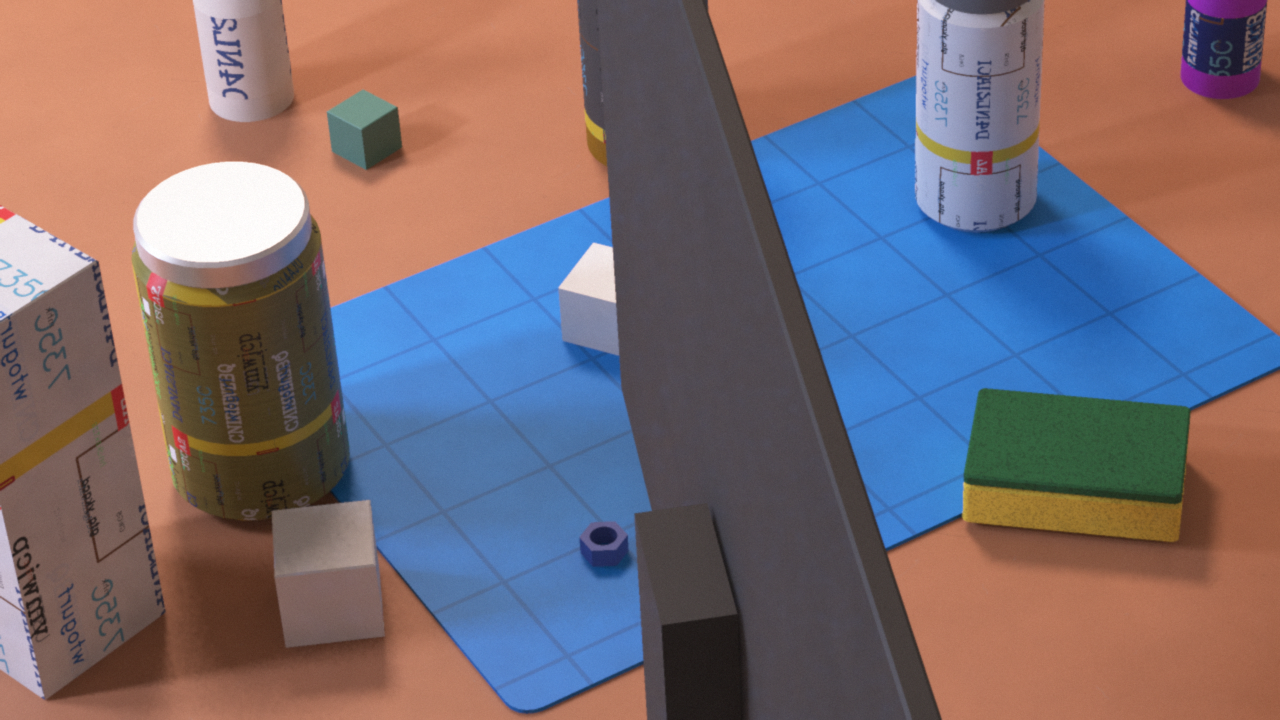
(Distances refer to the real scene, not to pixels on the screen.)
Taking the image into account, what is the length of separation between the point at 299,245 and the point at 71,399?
13.3 cm

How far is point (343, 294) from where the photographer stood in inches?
64.50

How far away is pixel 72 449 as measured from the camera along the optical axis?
4.488 ft

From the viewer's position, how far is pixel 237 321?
4.664 feet

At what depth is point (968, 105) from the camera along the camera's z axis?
5.231 feet

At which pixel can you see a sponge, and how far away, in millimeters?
[1076, 464], 1463 millimeters

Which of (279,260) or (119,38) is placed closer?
(279,260)

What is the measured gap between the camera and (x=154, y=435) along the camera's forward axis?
1.56 meters

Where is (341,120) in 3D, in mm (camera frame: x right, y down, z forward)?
(-159, -128, 1713)

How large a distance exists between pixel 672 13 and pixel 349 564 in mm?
476

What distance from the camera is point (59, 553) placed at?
1389mm

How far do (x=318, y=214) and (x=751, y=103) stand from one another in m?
0.25

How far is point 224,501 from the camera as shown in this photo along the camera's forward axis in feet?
4.89

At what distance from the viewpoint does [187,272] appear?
1.41 m

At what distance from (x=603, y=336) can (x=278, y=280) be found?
0.707ft

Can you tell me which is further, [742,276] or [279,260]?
[279,260]

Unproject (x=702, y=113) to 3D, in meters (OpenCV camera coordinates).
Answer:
(0.019, -0.074, 0.966)

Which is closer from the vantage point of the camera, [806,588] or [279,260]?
[806,588]
